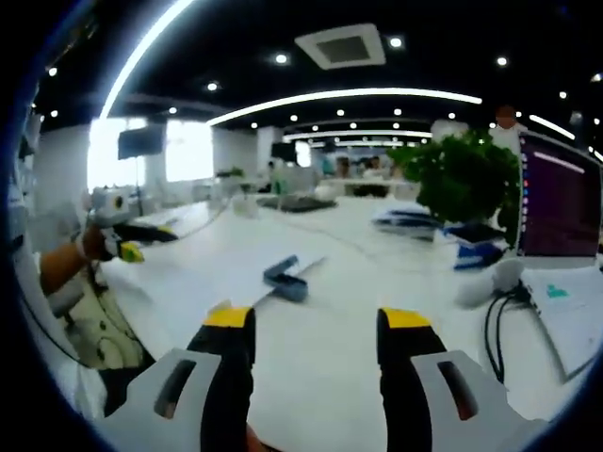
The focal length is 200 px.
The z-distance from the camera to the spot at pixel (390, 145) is 510 cm.
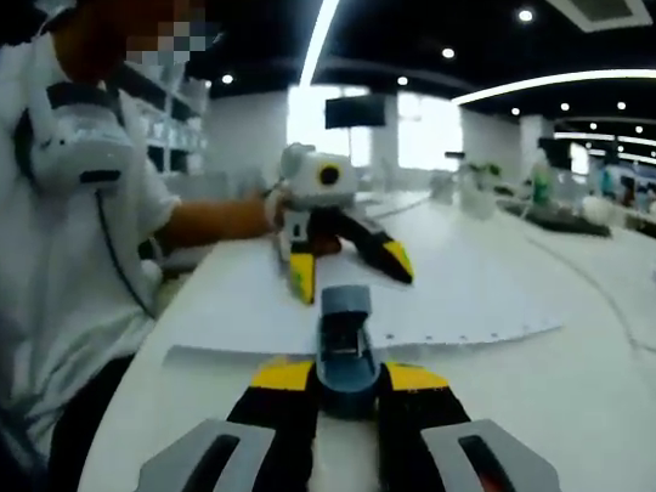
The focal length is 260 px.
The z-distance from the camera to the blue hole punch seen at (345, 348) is 12 cm.
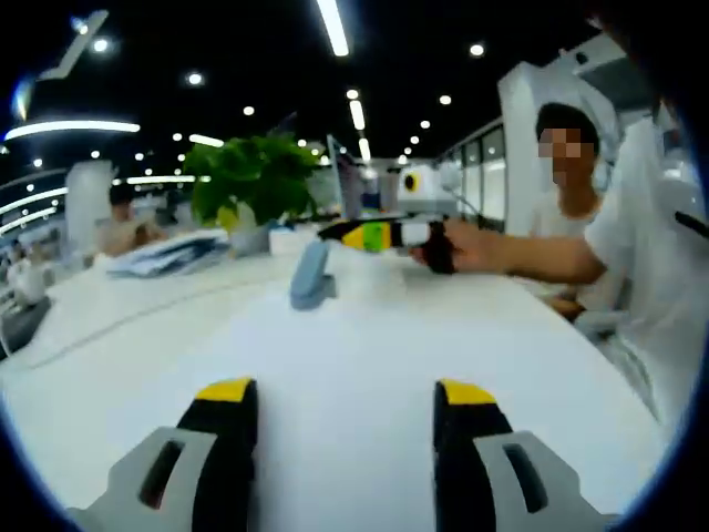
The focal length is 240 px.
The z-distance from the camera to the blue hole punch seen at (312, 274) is 22 cm.
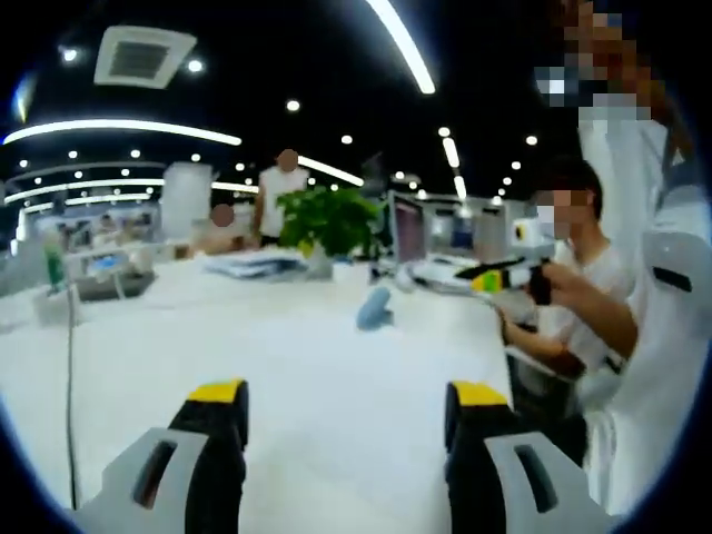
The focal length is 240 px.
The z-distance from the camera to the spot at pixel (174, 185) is 389 cm.
